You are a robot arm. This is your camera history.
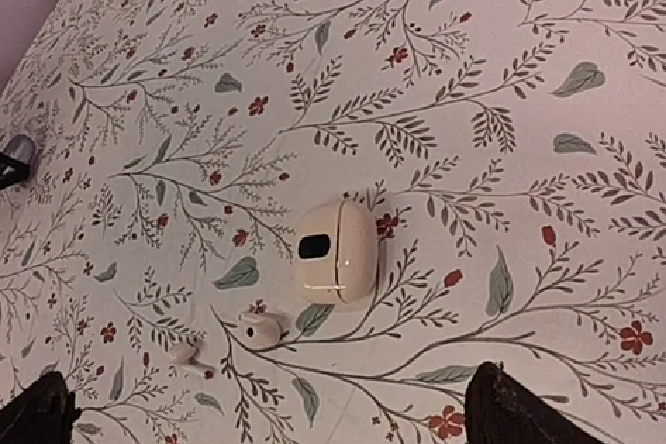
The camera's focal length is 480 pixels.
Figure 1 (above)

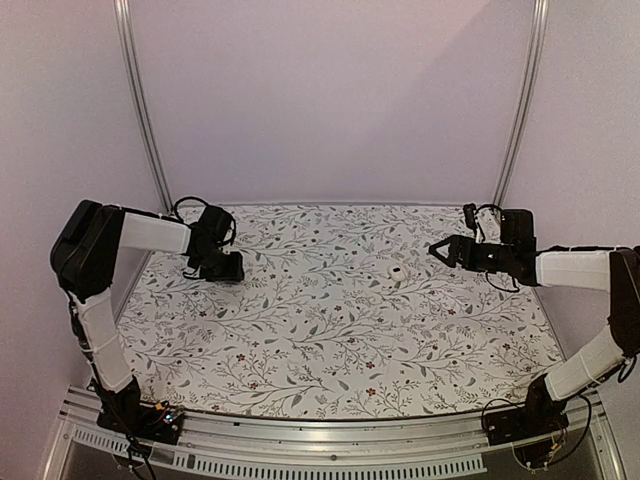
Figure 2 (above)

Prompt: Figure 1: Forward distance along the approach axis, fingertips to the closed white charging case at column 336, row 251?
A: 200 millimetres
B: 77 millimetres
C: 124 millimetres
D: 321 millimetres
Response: C

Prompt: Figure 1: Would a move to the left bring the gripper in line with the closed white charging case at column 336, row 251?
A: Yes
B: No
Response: B

